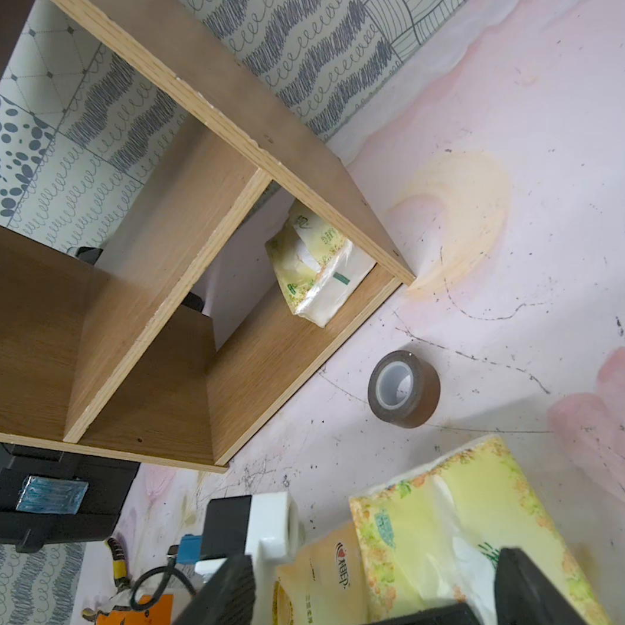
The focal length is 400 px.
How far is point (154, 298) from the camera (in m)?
0.32
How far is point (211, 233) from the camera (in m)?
0.28
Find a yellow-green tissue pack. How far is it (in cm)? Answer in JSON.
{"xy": [323, 267], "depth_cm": 37.3}
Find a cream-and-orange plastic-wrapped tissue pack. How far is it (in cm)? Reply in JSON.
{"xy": [437, 522], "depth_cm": 20.7}
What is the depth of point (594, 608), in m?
0.17
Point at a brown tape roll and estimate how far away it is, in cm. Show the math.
Position in the image: (405, 379)
Edge pixels: (370, 378), (438, 400)
Span in pixels = sqrt((438 - 370)**2 + (400 - 378)**2) = 71 px
Actual span ~ 6.0 cm
Distance = focal length * actual span / span in pixels = 400 * 6.0 / 71 = 33.8 cm
